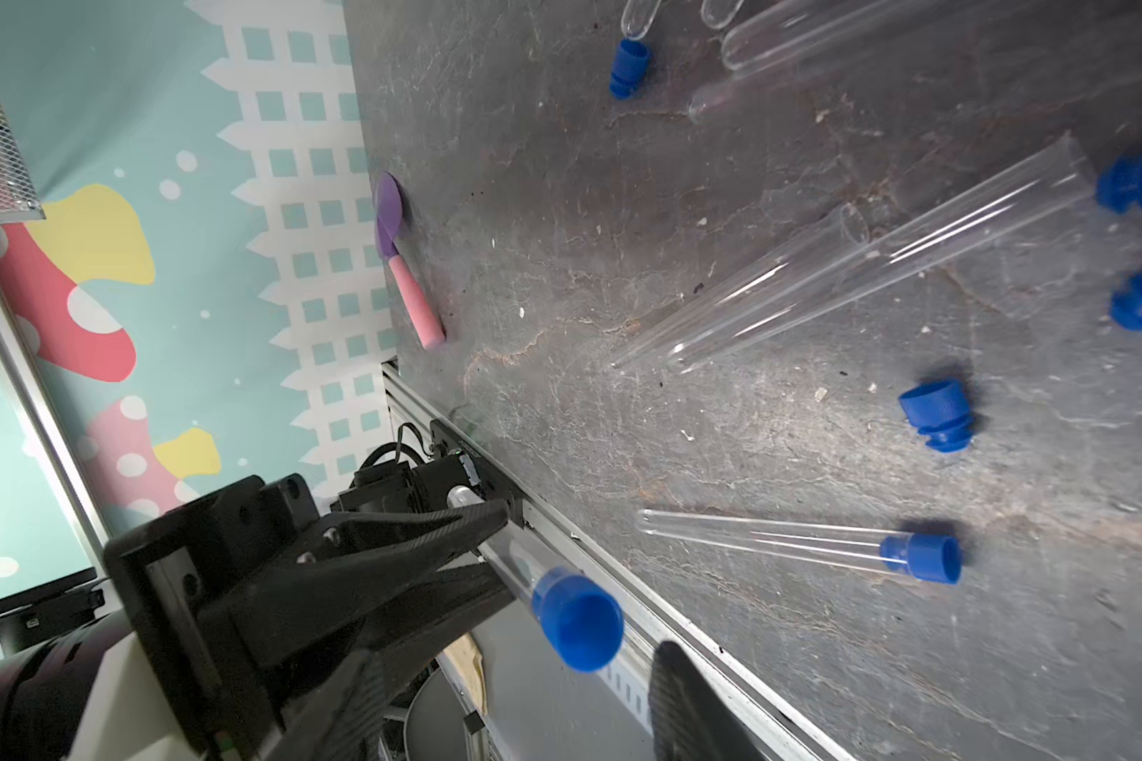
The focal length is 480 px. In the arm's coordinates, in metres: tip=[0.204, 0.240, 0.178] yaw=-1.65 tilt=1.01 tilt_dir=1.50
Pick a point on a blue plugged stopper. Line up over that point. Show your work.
Blue plugged stopper: pixel (632, 55)
Spot straight below the gripper: (585, 645)
Offset right in the image ≈ -0.145 m (as if seen from straight overhead; perspective puts the point's pixel right of the landing spot)
Offset up in the image ≈ 0.126 m
Image right, in the arm's axes = (cos(yaw), sin(yaw)) = (cos(-1.65), sin(-1.65)) = (-0.079, -0.997)
Image up, in the arm's axes = (-sin(yaw), cos(yaw)) = (0.997, -0.079)
Move = offset right × image right + offset up × image up = -0.145 × (-0.079, -0.997) + 0.126 × (0.997, -0.079) = (0.137, 0.135) m
Target = tip + move = (0.204, 0.240) + (0.137, 0.135) = (0.341, 0.375) m
Length of the move = √(0.137² + 0.135²) = 0.192 m
Lined up before the move (within 0.02 m)? 0.192 ≥ 0.02, so no
